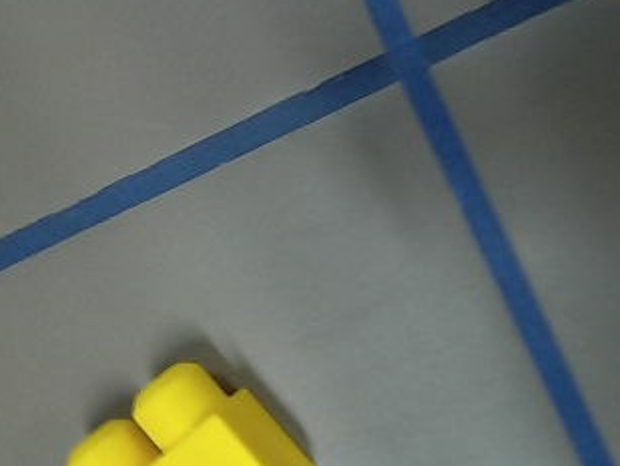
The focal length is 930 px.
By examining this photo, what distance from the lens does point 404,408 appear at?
29.8cm

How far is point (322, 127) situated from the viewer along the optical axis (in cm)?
29.0

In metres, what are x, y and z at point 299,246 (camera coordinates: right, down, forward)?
(-0.003, 0.004, 0.298)

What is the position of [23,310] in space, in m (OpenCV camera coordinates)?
(-0.094, 0.026, 0.324)

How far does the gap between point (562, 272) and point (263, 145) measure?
101 millimetres

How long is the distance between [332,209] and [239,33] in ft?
0.200

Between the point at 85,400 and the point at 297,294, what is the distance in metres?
0.083

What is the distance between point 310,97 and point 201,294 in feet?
0.241

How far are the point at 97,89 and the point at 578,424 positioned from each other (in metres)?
0.185

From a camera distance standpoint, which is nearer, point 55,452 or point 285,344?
point 285,344

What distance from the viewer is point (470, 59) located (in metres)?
0.276

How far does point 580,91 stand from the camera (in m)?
0.269

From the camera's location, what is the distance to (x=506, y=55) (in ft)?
0.896

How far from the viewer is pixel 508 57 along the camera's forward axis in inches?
10.74

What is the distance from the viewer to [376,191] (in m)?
0.289

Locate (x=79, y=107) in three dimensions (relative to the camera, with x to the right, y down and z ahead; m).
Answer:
(-0.072, -0.040, 0.308)

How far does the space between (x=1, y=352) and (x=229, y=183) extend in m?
0.099

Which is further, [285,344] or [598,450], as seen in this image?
[285,344]

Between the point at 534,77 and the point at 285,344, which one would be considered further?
the point at 285,344

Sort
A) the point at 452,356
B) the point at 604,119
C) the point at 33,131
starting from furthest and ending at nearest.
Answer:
the point at 33,131
the point at 452,356
the point at 604,119

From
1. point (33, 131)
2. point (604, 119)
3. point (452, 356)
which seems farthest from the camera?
point (33, 131)

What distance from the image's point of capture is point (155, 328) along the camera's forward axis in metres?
0.314

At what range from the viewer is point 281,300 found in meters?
0.303
